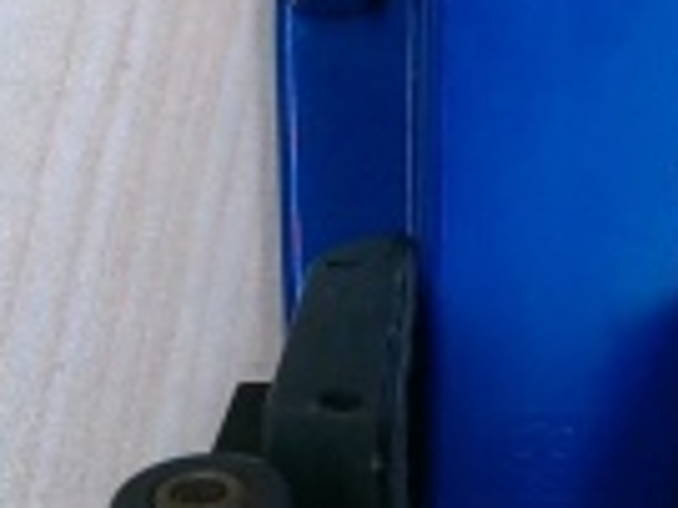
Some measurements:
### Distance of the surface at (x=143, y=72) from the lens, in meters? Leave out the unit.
0.145

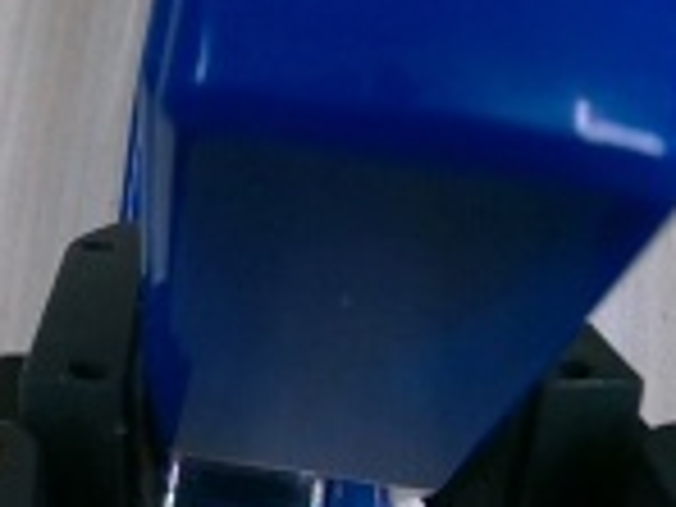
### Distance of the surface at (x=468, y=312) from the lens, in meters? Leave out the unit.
0.062

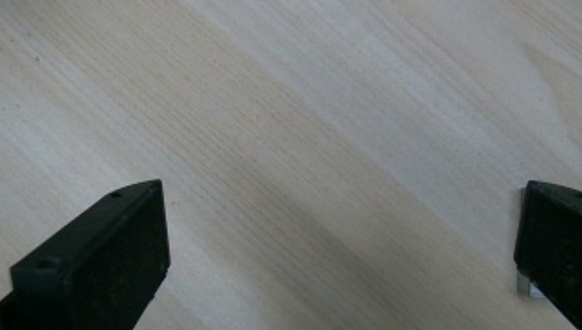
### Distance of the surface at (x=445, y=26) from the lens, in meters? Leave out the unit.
0.141

